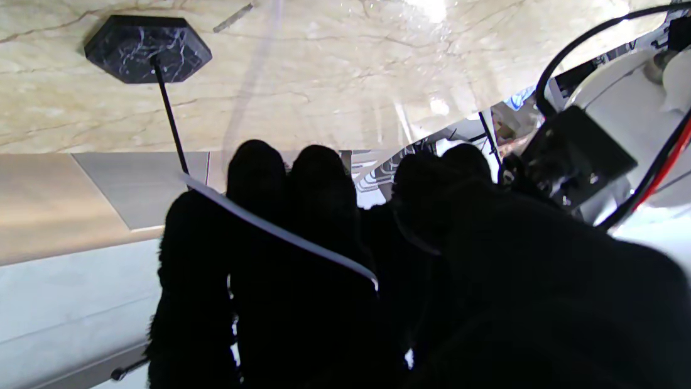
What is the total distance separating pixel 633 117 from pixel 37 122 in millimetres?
530

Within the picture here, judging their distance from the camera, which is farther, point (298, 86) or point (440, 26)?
point (298, 86)

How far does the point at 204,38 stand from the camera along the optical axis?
31.8 cm

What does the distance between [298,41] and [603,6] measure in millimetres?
483

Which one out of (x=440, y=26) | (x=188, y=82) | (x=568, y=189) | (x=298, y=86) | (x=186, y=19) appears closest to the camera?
(x=568, y=189)

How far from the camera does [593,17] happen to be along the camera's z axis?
0.535 metres

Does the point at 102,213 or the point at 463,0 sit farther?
the point at 102,213

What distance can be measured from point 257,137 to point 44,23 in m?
0.360

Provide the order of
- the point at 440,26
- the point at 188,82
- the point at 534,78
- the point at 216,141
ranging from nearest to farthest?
the point at 188,82
the point at 440,26
the point at 216,141
the point at 534,78

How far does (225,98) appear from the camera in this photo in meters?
0.439

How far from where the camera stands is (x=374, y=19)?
36.9cm

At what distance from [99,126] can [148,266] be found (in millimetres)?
224

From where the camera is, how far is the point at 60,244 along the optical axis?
0.454 metres

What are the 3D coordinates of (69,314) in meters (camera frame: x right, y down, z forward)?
(-0.351, 0.152, 0.441)

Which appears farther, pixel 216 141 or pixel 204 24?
pixel 216 141

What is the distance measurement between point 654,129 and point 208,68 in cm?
38.0

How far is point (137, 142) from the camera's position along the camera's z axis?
484 mm

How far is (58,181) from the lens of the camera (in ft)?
1.526

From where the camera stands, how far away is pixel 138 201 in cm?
53.8

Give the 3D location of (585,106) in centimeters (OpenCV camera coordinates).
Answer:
(15.9, -5.8, 22.2)

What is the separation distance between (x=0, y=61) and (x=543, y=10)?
0.600m

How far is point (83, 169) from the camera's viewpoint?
0.491 meters

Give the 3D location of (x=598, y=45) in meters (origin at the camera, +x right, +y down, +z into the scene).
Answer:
(0.512, -0.302, 0.672)
